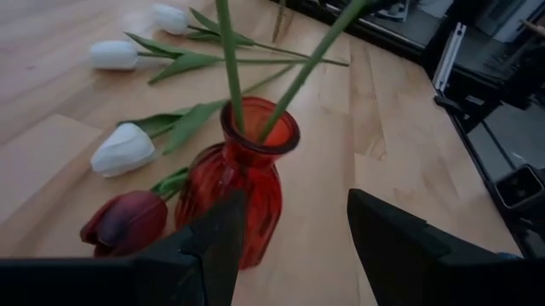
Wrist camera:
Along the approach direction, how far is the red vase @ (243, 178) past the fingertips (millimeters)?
30 mm
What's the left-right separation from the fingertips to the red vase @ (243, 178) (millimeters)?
left: 26 mm
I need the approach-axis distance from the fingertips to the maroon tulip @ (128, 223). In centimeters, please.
3.5 cm
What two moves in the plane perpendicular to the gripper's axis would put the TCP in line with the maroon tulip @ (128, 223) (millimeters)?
left: 92 mm, down: 33 mm
